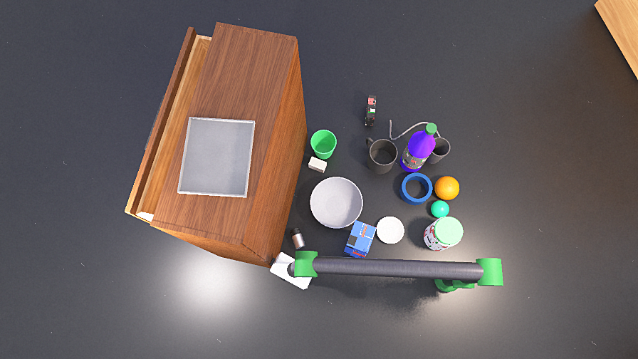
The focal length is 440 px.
Prompt: Who is nearer to the camera, the bottle at [419, 149] or the cup at [323, 143]?
Response: The closer one is the bottle.

Prompt: How far off is the ball at [439, 209] from whoever took this picture?
Response: 1.40 m or so.

Prompt: Say the depth of pixel [330, 268].
Response: 1.10 m.

